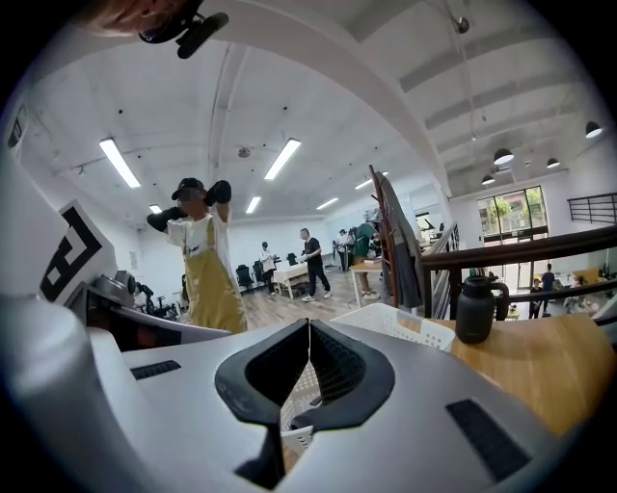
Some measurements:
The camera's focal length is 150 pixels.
the spot at x=311, y=247 camera depth: 3.12 m
the spot at x=427, y=314 depth: 0.60 m
basket in frame: yes
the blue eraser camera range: not in frame
